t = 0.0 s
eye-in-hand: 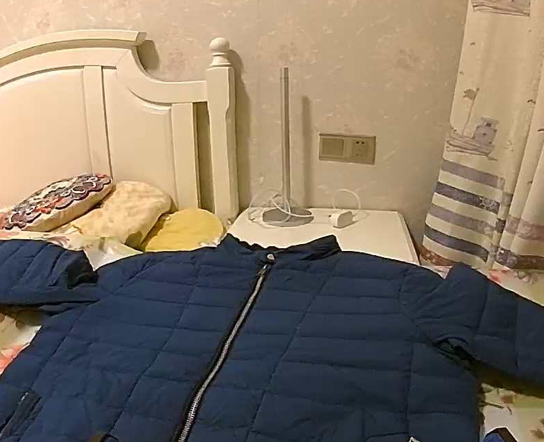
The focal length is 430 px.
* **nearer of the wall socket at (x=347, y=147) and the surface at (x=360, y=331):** the surface at (x=360, y=331)
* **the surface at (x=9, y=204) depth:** 155 cm
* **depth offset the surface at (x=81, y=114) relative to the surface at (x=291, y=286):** 81 cm
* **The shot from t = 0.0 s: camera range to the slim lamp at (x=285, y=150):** 134 cm
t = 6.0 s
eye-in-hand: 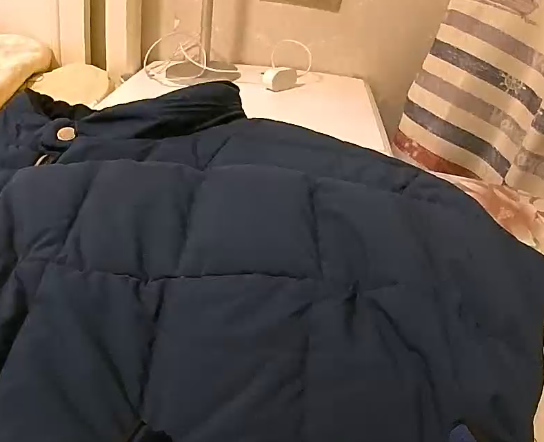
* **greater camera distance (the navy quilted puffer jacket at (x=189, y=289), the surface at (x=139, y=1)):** the surface at (x=139, y=1)
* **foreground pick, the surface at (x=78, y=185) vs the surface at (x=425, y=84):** the surface at (x=78, y=185)
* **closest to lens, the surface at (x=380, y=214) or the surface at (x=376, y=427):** the surface at (x=376, y=427)
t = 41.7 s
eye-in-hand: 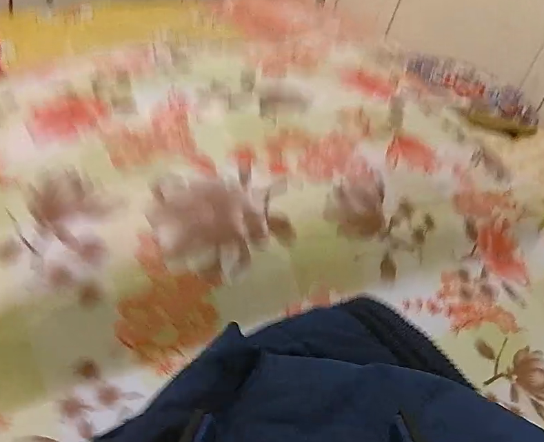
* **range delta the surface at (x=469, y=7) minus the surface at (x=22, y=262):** 88 cm
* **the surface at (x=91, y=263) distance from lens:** 23 cm
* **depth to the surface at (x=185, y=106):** 34 cm
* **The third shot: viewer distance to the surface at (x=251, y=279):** 26 cm
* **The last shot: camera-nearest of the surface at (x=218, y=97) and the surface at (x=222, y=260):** the surface at (x=222, y=260)
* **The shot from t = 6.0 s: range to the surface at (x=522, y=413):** 11 cm
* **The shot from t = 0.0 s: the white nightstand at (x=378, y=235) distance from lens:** 117 cm
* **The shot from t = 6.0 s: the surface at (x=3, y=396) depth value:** 10 cm
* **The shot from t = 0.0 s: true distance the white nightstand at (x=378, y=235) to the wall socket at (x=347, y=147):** 32 cm
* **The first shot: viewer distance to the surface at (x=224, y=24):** 125 cm
